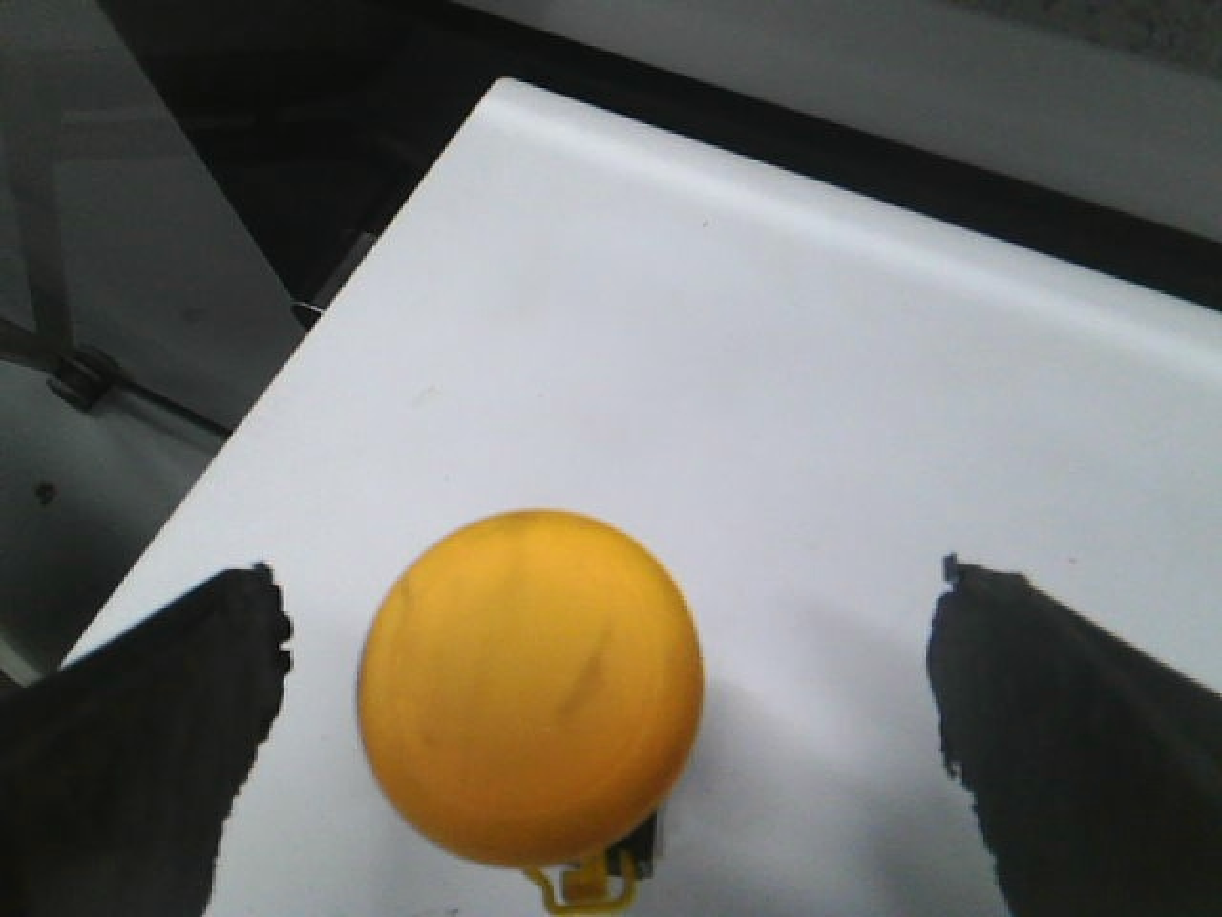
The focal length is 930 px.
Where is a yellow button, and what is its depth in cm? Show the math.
Position in the image: (531, 679)
Endpoints: (530, 511), (530, 864)
Apparent span = 864 − 511 = 353 px
True span ≈ 3.7 cm
Distance from the camera = focal length × true span ÷ apparent span = 930 × 3.7 ÷ 353 = 9.7 cm
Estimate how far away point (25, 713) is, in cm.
6.7
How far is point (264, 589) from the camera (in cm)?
9.9
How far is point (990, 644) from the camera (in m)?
0.094
